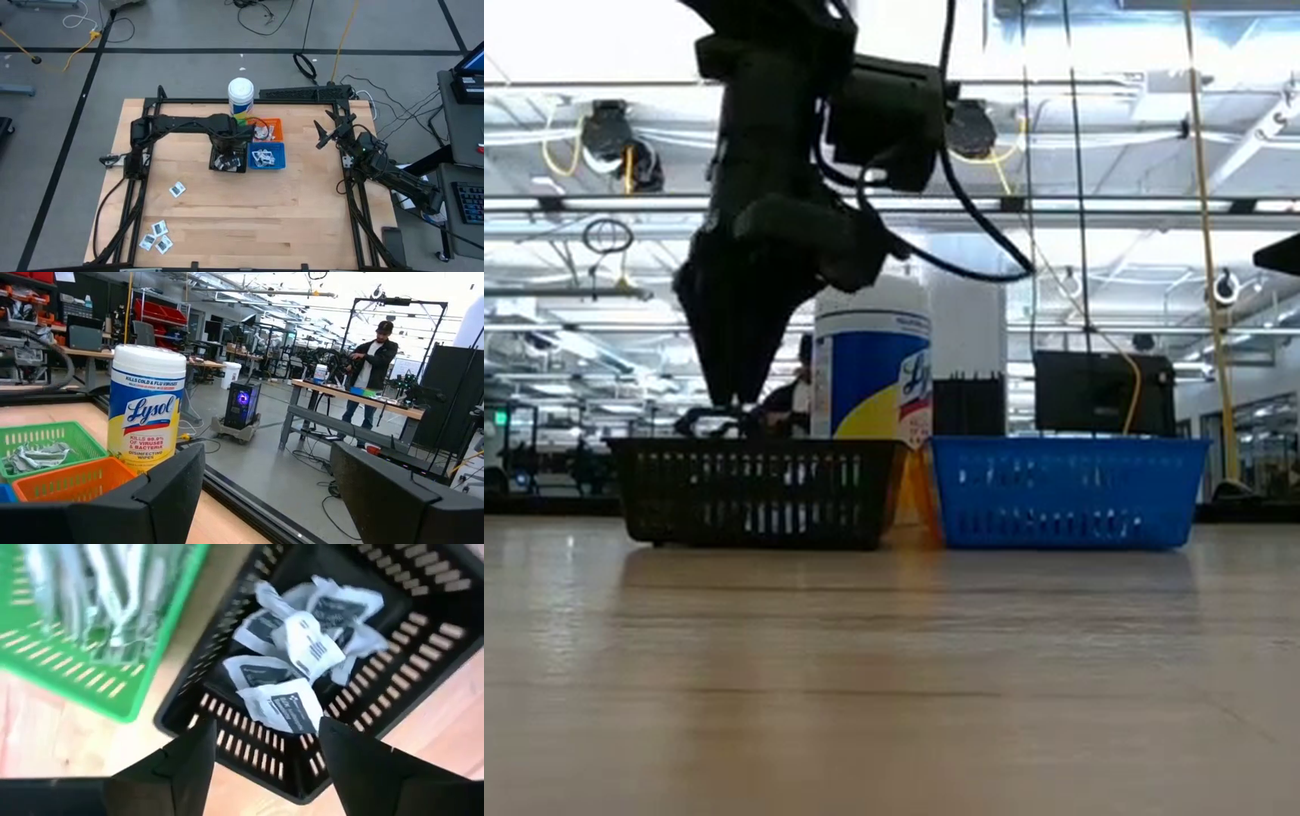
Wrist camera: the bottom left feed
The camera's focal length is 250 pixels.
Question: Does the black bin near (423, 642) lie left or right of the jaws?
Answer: right

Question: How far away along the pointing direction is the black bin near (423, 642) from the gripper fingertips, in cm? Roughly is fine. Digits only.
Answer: 4

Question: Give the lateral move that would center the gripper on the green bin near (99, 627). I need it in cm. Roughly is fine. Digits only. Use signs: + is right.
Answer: -10

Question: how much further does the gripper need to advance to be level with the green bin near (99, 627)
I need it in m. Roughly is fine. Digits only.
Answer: 0.05

